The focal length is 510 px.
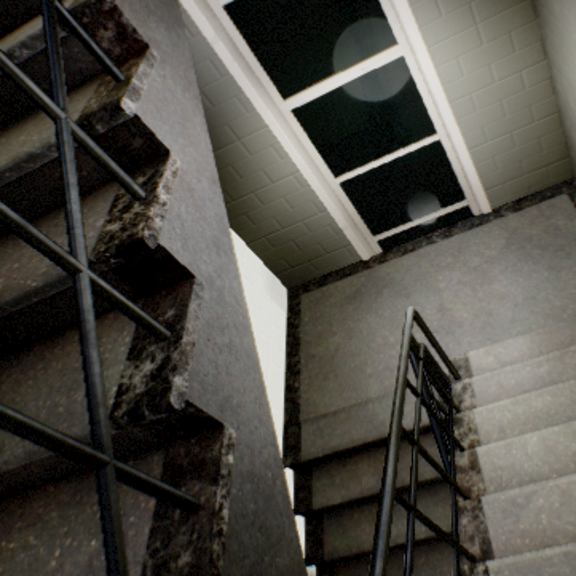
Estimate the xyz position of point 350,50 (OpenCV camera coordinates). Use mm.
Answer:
(471, -1799, 3635)

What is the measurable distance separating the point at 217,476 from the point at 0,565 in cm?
58

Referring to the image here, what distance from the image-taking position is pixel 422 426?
12.4 feet

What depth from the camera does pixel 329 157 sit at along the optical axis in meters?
4.38

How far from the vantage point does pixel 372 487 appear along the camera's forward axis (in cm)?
391

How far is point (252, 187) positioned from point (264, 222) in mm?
412

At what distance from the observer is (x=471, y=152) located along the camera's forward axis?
13.3 feet

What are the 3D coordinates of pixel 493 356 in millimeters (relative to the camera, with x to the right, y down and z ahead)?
(1472, 476, 3547)

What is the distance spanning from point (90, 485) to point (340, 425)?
304 centimetres

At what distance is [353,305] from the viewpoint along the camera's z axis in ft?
15.7

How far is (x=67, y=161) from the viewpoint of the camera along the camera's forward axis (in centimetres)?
108

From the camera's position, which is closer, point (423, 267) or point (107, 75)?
point (107, 75)

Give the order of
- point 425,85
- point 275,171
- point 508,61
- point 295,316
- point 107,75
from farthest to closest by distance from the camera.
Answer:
1. point 295,316
2. point 275,171
3. point 425,85
4. point 508,61
5. point 107,75

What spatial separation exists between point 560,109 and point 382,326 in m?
2.32

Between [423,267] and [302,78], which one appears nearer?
[302,78]

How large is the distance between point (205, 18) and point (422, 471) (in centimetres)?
350

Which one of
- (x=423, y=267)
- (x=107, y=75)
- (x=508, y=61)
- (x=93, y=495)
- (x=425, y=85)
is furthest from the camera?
(x=423, y=267)

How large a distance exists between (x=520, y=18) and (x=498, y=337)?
7.66 ft

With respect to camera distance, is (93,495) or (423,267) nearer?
(93,495)

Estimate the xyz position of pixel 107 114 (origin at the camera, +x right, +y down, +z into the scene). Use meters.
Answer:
(-0.42, -0.42, 1.25)

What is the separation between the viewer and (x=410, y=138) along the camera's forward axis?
419cm

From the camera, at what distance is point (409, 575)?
163 cm

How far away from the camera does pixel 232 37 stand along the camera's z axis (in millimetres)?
3590
